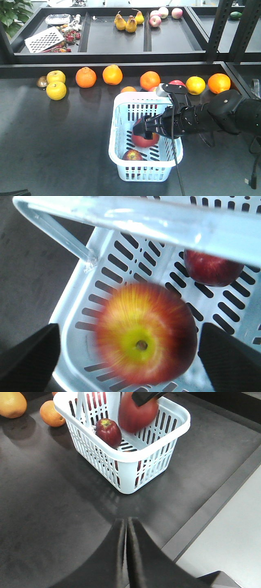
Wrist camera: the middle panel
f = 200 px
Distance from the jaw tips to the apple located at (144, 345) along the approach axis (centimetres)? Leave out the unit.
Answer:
1.7
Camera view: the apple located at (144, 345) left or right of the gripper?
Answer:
right
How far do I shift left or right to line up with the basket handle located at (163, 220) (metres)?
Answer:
0.013 to the right
